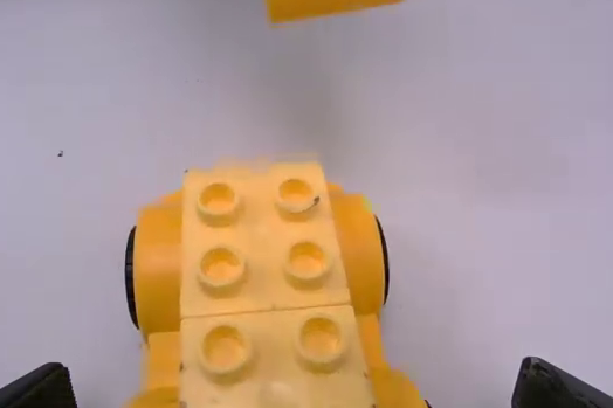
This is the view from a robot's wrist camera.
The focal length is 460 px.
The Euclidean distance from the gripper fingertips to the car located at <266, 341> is 0.02 meters.
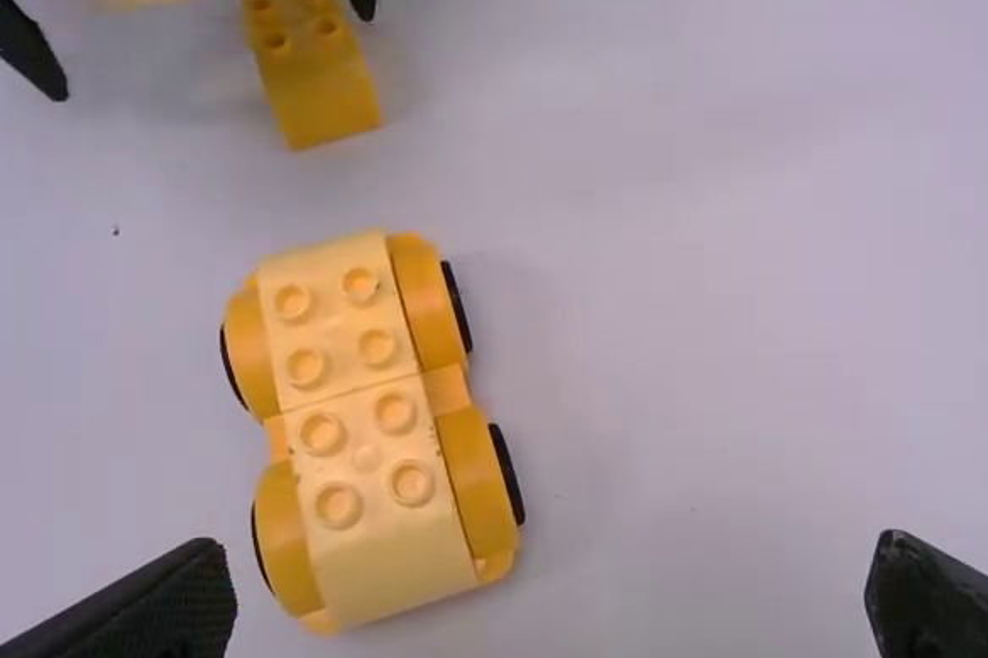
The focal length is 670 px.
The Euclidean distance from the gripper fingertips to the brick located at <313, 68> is 0.17 meters.
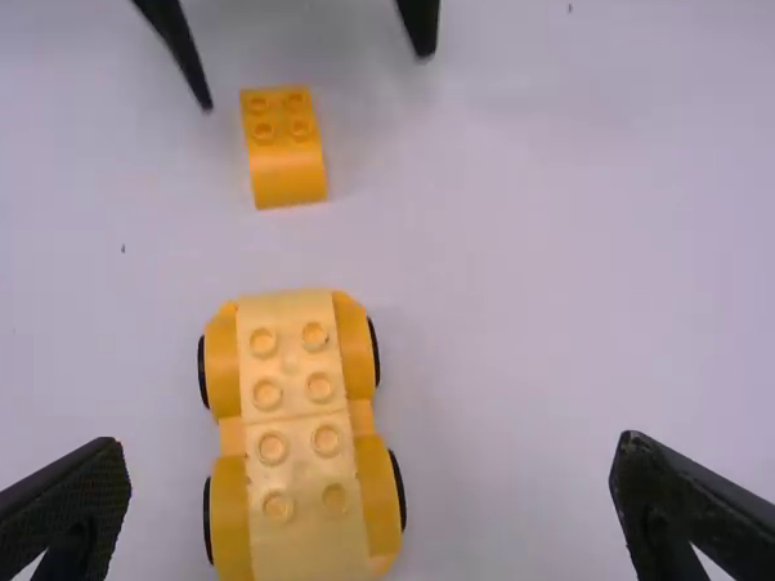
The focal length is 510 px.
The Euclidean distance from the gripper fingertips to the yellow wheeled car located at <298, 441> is 0.06 meters.
